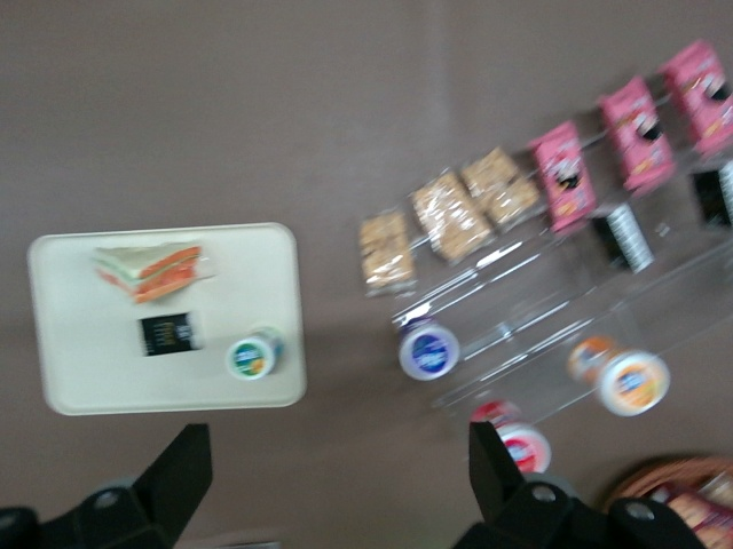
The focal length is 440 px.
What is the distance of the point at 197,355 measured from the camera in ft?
2.109

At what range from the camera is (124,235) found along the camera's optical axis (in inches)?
24.59

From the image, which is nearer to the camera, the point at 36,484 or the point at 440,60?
the point at 440,60

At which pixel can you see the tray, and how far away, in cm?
(80,366), 64.6 cm

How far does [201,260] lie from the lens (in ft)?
2.062

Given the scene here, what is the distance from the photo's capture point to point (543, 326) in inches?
24.85

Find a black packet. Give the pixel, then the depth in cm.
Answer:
(168, 333), 61.3 cm

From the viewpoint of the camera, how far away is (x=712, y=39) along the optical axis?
1.939 feet

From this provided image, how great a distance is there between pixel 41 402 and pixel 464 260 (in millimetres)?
658

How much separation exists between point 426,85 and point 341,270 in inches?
11.08

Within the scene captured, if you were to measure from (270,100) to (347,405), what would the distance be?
44.9 cm

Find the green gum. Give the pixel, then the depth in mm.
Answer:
(253, 355), 550 mm

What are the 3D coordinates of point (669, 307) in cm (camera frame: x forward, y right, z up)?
(62.4, 42.5, -4.6)

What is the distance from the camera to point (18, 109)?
612 millimetres

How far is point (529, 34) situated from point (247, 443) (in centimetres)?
70.5

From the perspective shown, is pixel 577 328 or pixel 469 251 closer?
pixel 469 251

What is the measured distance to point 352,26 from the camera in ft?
1.957

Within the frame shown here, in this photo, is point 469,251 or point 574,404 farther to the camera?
point 574,404

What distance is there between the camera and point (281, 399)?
648 mm

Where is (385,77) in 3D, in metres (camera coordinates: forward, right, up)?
(0.602, 0.019, 0.272)
